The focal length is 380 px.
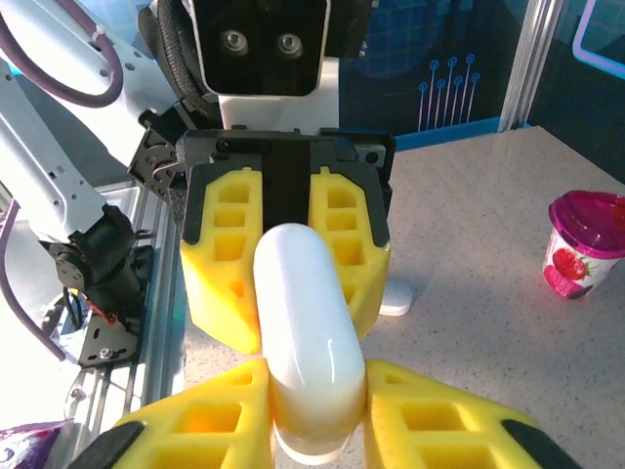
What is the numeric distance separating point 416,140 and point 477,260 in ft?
1.20

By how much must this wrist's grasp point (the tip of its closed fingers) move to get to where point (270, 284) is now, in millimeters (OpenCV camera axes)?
(-12, -23, 4)

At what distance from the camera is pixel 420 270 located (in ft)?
1.71

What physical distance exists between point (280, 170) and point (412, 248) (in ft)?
1.38

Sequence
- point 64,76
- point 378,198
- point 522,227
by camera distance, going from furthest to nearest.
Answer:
point 522,227
point 64,76
point 378,198

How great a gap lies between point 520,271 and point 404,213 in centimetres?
18.7

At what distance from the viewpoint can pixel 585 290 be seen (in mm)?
447

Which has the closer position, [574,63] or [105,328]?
[105,328]

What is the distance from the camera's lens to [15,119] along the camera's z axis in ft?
1.11

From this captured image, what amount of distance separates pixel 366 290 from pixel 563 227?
399 mm

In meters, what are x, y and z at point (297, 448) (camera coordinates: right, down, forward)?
(-0.004, 0.049, 0.088)

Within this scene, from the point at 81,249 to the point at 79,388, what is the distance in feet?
0.54

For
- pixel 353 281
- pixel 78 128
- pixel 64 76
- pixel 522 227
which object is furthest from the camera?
pixel 78 128

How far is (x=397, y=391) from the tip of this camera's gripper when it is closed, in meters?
0.03

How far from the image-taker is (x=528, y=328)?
44.0cm

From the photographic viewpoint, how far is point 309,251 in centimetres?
10.2

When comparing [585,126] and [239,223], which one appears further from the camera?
[585,126]

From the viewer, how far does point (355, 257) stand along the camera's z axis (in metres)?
0.13

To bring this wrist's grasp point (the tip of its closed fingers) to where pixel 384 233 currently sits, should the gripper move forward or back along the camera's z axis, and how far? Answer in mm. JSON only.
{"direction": "forward", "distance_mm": 38}

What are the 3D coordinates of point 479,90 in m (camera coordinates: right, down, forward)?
(0.343, -0.306, 0.784)

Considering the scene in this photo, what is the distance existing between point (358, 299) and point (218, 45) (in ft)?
0.31

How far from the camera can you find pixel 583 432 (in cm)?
35.6

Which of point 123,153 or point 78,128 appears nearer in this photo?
point 123,153

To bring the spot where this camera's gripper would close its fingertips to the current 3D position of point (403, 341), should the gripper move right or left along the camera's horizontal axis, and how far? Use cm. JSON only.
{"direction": "right", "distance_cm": 10.3}

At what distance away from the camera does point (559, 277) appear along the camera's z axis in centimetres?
45.4

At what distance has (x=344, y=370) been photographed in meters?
0.08

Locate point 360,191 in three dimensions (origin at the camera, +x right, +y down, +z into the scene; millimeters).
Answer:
(17, -17, 141)
